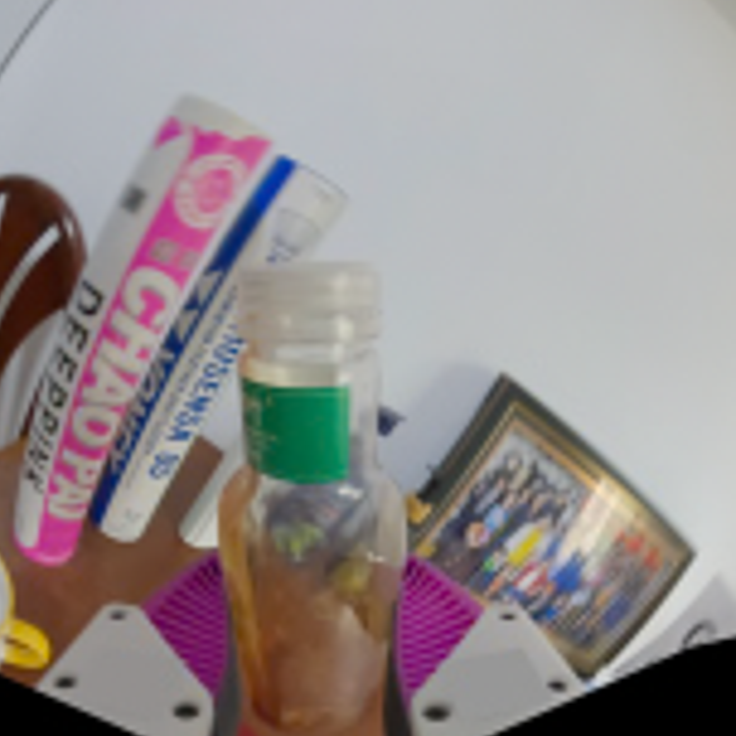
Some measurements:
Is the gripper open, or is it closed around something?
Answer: Closed around something
the depth at point column 108, row 462 in inches? A rough figure will do. Tell me briefly.
Answer: 13 inches from the camera.
At what distance from the camera does point column 181, row 89 appear in inches? A rough figure will do. Tell me briefly.
Answer: The camera is 20 inches from point column 181, row 89.
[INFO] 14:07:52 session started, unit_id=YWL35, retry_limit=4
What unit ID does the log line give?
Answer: YWL35
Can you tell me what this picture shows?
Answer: A gripper with purple ribbed fingers is holding a clear bottle with a green neck label, with a pink and white tube, a blue and white tube and a framed group photo behind it against a pale wall.
